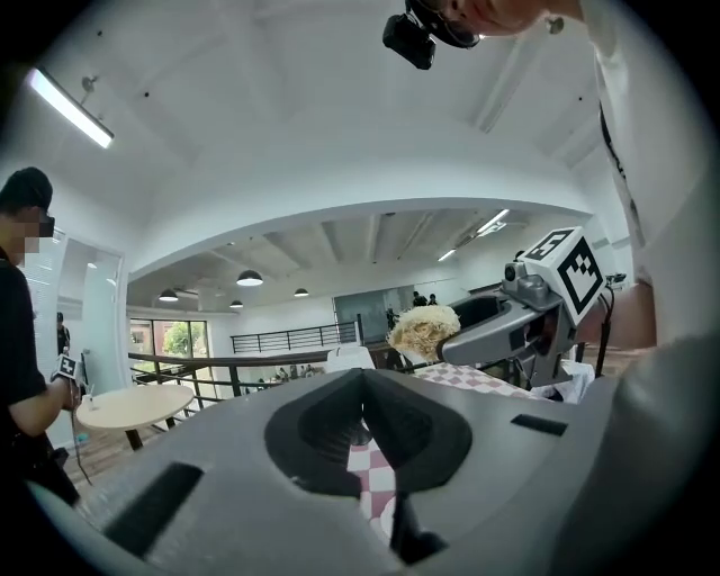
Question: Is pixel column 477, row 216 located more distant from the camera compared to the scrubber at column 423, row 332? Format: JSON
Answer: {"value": true}

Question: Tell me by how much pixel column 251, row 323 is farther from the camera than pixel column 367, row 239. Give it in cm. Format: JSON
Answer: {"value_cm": 108}

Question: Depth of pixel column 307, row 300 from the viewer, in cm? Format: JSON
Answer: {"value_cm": 675}

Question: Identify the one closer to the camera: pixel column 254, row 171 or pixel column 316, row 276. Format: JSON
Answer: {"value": "pixel column 254, row 171"}

